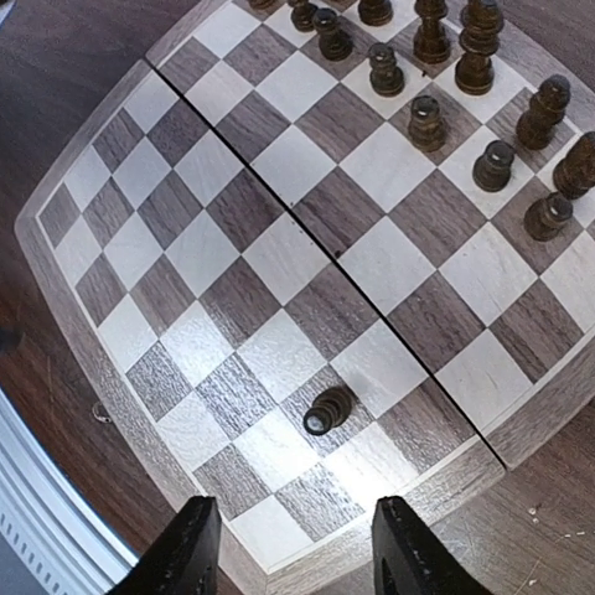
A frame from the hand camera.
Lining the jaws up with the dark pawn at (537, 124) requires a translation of 0.09 m right and 0.09 m up.
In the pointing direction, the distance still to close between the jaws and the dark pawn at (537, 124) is 0.09 m.
